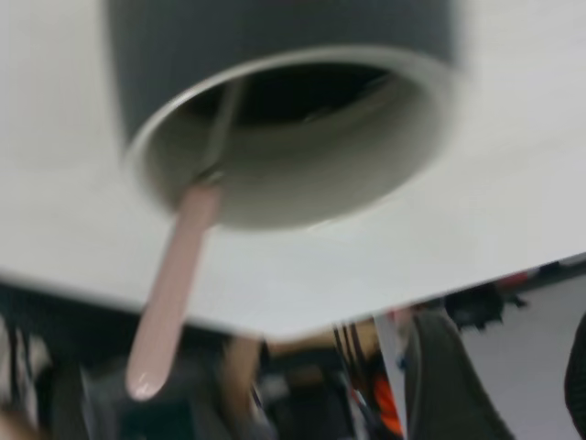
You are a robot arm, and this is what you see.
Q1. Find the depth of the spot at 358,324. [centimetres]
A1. 331.1 cm

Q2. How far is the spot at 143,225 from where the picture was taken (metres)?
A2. 0.378 m

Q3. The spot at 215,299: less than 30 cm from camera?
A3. No

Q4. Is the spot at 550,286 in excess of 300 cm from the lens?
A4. No

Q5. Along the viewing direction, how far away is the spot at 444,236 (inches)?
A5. 19.8 in

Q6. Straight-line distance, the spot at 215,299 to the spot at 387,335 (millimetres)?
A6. 1151 mm

